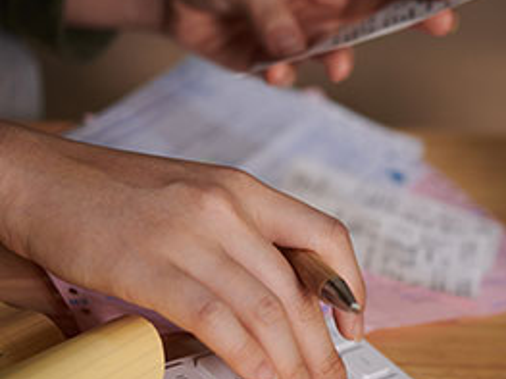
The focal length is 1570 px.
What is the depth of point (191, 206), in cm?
56.6
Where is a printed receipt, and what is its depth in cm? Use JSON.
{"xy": [385, 22], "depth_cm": 72.6}
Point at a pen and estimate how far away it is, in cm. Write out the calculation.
Position in the image: (322, 279)
Edge pixels: (279, 247), (358, 312)
Size in pixels = sqrt((358 - 279)^2 + (312 - 247)^2) = 102 px
Real size ≈ 3.7 cm
Distance = focal length * real size / size in pixels = 1570 * 3.7 / 102 = 57.0 cm
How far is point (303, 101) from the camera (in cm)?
85.0
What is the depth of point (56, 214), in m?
0.569
